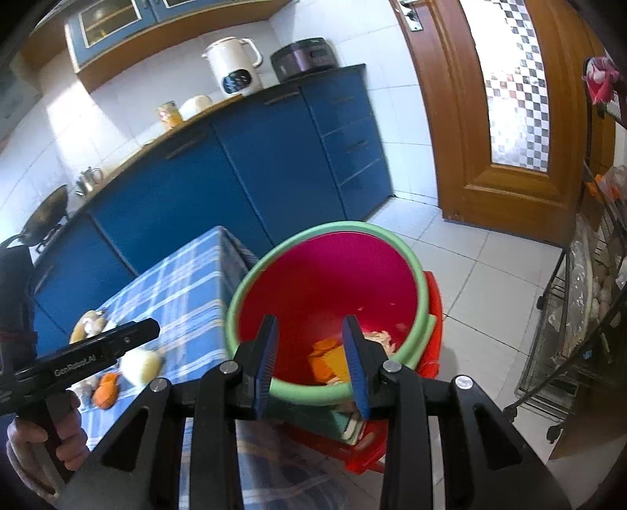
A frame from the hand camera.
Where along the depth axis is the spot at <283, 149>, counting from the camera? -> 81.5 centimetres
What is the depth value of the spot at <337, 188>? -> 104.4 centimetres
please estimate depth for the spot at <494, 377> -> 49.3 centimetres
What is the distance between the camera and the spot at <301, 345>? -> 43.7 centimetres
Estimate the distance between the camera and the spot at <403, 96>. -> 85.5 centimetres
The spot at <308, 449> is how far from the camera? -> 36.4 centimetres
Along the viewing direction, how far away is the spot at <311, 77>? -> 75.2 centimetres
